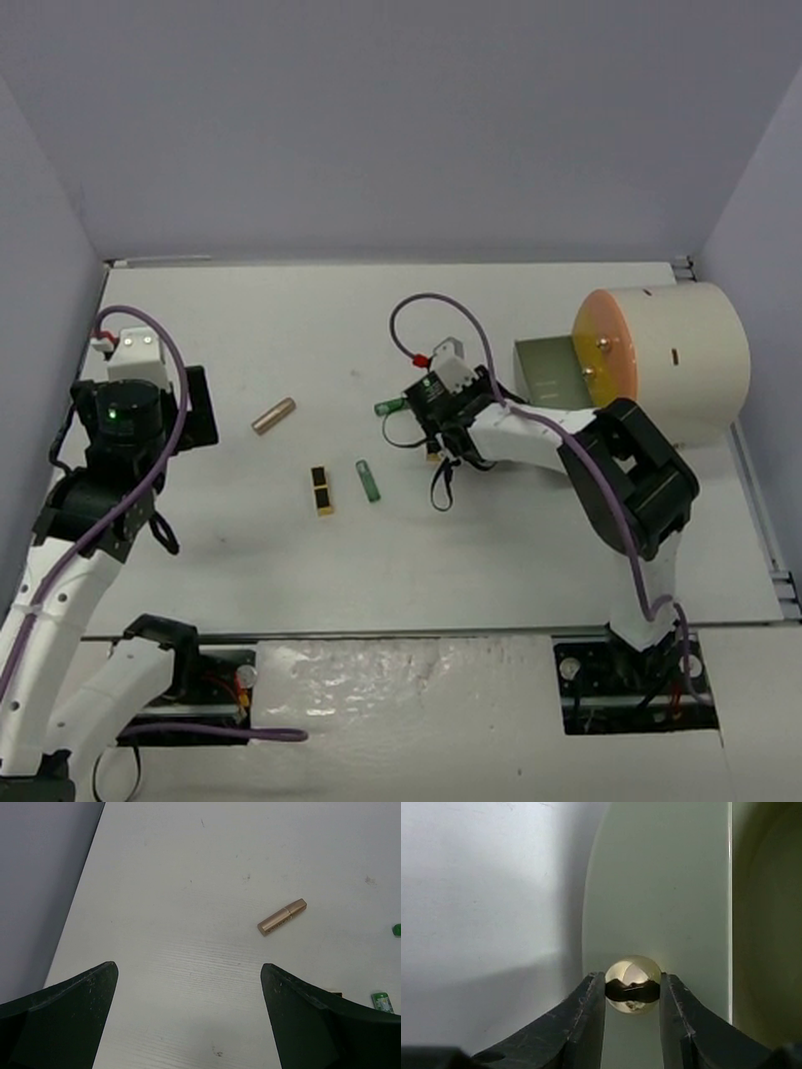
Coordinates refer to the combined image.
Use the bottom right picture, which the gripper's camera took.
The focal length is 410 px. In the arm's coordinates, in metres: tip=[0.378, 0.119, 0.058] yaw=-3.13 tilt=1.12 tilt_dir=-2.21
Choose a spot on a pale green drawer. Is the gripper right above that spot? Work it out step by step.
Pale green drawer: pixel (666, 866)
Going straight down, the gripper lands at: (630, 982)
Error right in the image ≈ 0.007 m
Error up in the image ≈ 0.042 m
Image right, in the arm's axes = (cos(yaw), sin(yaw)) = (cos(-3.13), sin(-3.13)) = (-1.000, -0.012)
Image up, in the arm's axes = (-sin(yaw), cos(yaw)) = (0.012, -1.000)
Move = error right × image right + error up × image up = 0.007 × (-1.000, -0.012) + 0.042 × (0.012, -1.000) = (-0.006, -0.042) m
Target = tip + move = (0.378, 0.119) + (-0.006, -0.042) = (0.372, 0.077) m
Length of the move = √((-0.006)² + (-0.042)²) = 0.042 m
Lined up (within 0.02 m)? 0.042 ≥ 0.02, so no
